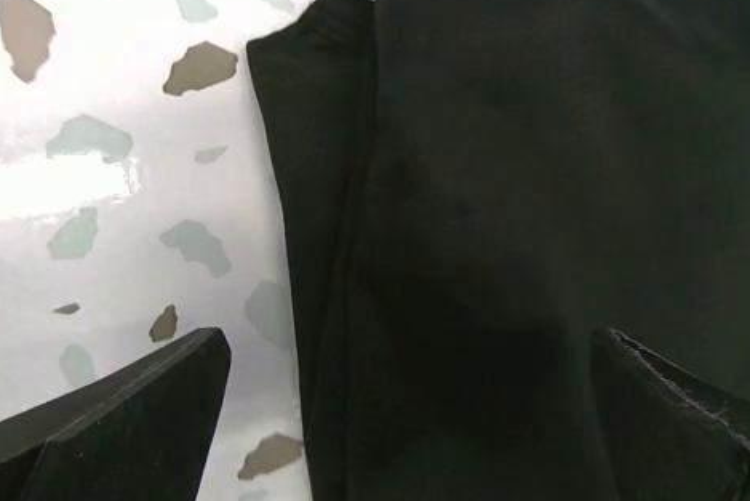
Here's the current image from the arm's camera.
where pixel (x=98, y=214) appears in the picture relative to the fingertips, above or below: above
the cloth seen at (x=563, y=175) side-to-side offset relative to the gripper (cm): 4.5 right
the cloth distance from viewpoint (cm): 18.7
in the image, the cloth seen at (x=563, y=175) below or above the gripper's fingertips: above
